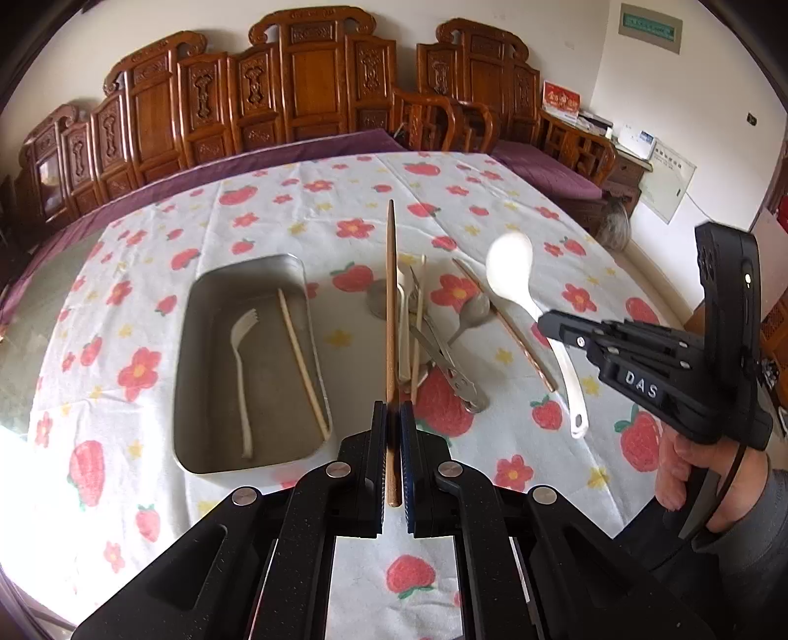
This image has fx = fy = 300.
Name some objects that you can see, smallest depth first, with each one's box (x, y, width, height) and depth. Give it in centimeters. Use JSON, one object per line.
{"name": "gray metal tray", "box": [173, 255, 164, 220], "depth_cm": 22.1}
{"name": "metal scissors", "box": [410, 273, 79, 141], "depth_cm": 26.3}
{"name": "white plastic fork", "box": [230, 309, 28, 150], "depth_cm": 28.3}
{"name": "metal spoon", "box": [447, 292, 47, 54], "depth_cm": 31.1}
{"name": "purple seat cushion", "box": [490, 140, 113, 60], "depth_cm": 88.5}
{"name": "wooden cabinet", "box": [600, 149, 52, 67], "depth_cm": 110.9}

